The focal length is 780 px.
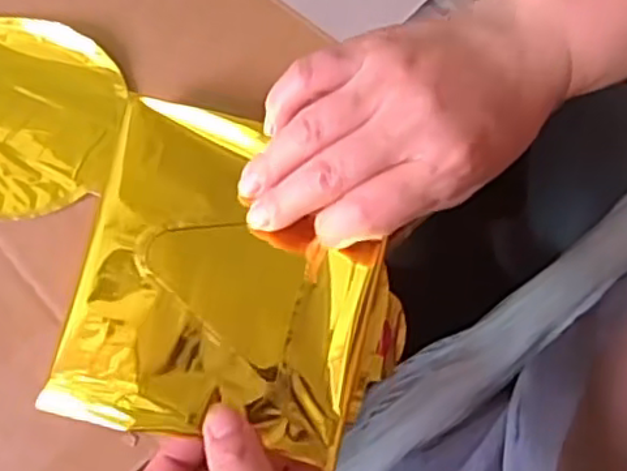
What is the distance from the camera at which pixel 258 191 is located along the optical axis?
1.099ft

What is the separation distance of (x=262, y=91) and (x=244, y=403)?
154 millimetres

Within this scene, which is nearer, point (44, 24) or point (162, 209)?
point (162, 209)

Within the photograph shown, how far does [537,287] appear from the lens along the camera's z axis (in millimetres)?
573

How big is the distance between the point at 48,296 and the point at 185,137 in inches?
3.73

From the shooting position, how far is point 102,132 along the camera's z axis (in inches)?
14.80

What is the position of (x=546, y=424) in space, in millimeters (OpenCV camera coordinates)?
(131, 107, 444)

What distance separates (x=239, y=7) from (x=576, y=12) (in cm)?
17.1

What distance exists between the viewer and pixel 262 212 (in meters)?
0.332

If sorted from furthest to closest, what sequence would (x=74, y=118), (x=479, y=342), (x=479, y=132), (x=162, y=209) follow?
(x=479, y=342)
(x=74, y=118)
(x=162, y=209)
(x=479, y=132)

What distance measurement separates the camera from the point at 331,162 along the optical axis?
0.299 meters

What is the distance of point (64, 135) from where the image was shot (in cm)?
37.4

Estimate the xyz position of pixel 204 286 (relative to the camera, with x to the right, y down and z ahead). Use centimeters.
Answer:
(-4.7, 2.2, 33.4)

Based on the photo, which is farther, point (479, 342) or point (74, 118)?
point (479, 342)

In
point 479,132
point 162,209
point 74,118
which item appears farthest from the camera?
point 74,118

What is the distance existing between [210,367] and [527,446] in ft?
0.743

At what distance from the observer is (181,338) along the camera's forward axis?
327 mm

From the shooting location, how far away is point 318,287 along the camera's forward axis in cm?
34.2

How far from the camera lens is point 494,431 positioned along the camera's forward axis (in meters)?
0.492

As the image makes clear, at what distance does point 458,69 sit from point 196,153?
0.395ft

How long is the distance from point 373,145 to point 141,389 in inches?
5.38

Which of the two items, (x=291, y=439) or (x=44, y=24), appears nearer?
(x=291, y=439)

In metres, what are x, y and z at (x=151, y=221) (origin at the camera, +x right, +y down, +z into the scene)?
(-0.071, -0.006, 0.340)
